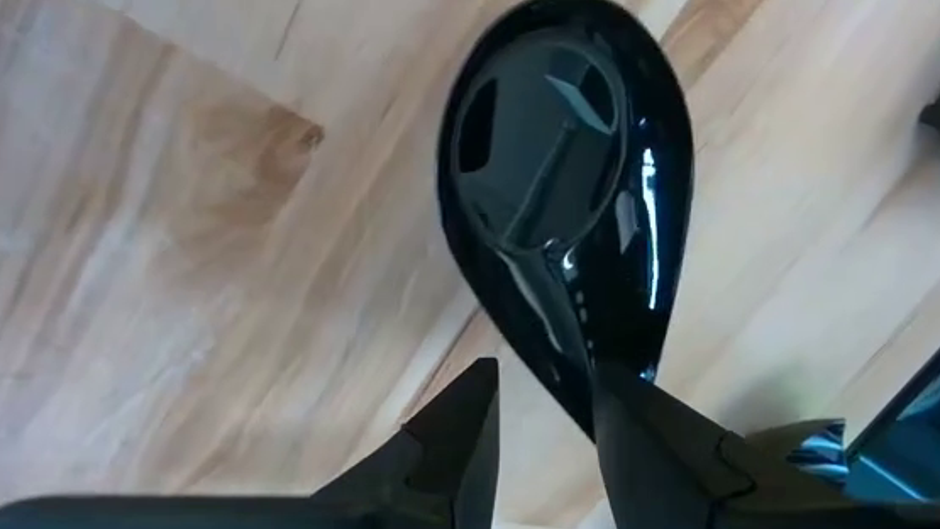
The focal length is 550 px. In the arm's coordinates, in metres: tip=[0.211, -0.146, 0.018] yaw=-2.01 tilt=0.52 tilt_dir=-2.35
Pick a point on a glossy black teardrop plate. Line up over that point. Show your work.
Glossy black teardrop plate: pixel (564, 204)
Where the gripper would land: (556, 389)
Error right in the picture ≈ 0.003 m
Error up in the picture ≈ 0.036 m
Picture right, in the arm's axes = (cos(yaw), sin(yaw)) = (cos(-2.01), sin(-2.01)) = (-0.425, -0.905)
Picture up, in the arm's axes = (-sin(yaw), cos(yaw)) = (0.905, -0.425)
Move = error right × picture right + error up × picture up = 0.003 × (-0.425, -0.905) + 0.036 × (0.905, -0.425) = (0.031, -0.018) m
New position = tip + move = (0.211, -0.146) + (0.031, -0.018) = (0.242, -0.164) m
Length of the move = √(0.031² + (-0.018)²) = 0.036 m
Lined up already (within 0.02 m)? 0.036 ≥ 0.02, so no
